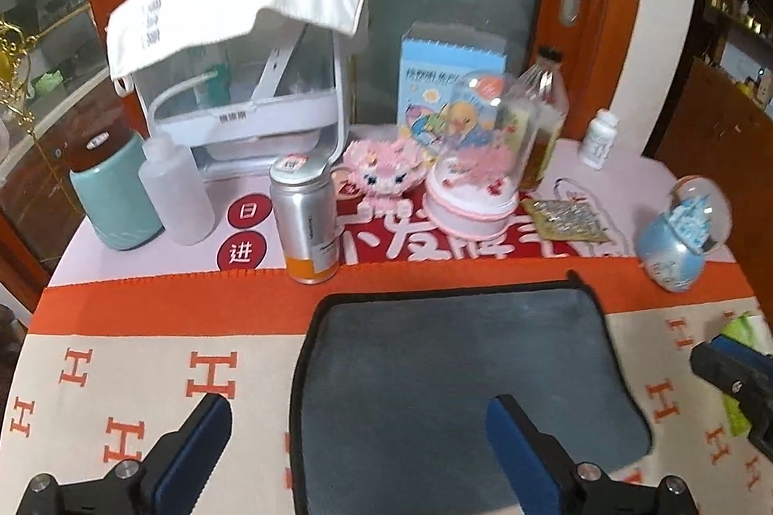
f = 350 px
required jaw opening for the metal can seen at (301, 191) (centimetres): 5.0
